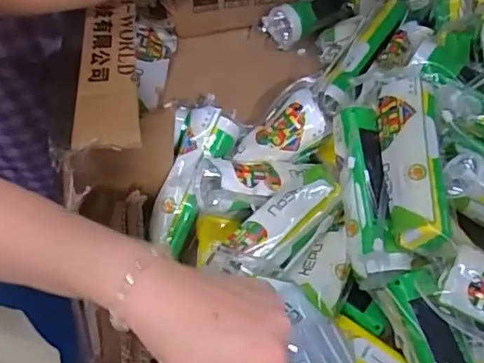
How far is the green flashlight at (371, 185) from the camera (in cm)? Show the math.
Opposite edges: (343, 108), (385, 273)
Physical span ≈ 16.4 cm
Span in the image = sqrt((385 - 343)^2 + (273 - 108)^2) = 170 px
Focal length ≈ 540 px
Depth = focal length * physical span / span in the image = 540 * 16.4 / 170 = 52.1 cm
